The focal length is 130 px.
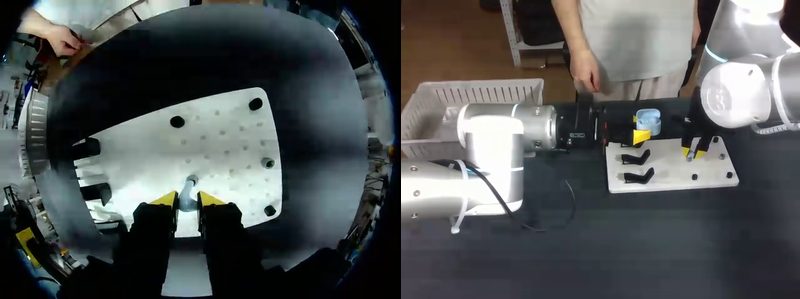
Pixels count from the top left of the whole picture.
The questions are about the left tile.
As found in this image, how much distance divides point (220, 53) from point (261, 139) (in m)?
0.111

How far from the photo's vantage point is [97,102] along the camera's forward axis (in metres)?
0.153

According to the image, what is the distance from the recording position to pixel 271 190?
12.5 centimetres

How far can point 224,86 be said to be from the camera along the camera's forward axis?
13.1cm

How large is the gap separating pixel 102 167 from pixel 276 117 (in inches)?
8.90

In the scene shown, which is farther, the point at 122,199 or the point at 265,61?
the point at 122,199

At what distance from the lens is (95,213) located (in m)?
0.159

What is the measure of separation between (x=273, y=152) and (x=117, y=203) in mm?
205

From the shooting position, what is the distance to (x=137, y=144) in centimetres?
13.9

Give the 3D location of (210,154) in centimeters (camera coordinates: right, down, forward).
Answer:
(1.8, 0.9, 13.1)

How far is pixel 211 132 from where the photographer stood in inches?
5.10

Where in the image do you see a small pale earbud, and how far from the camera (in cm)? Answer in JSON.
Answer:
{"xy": [188, 186], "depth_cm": 11.0}

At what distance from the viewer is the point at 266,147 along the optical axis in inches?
4.87

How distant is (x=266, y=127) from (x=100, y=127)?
0.211 metres

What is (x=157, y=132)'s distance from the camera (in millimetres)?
136

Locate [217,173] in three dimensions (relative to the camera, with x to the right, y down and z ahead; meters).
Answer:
(0.026, 0.029, 0.131)

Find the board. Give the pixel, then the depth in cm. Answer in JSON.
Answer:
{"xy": [231, 137], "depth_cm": 12.8}
